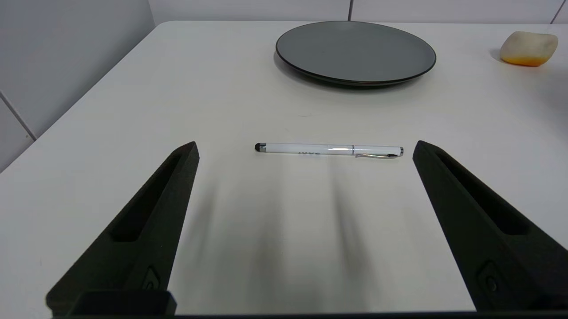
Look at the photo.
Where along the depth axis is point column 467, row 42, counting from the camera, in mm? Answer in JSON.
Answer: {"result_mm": 498}
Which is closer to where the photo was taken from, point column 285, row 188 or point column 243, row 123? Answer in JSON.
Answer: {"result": "point column 285, row 188"}
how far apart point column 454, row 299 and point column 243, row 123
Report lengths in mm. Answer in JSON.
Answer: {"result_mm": 244}
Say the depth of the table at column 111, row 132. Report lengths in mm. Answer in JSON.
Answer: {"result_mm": 304}
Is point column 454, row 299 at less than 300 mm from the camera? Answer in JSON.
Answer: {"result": true}
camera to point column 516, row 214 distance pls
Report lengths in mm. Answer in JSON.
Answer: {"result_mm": 84}
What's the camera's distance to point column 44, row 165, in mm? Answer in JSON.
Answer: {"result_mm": 267}
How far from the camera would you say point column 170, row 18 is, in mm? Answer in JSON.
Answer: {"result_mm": 591}
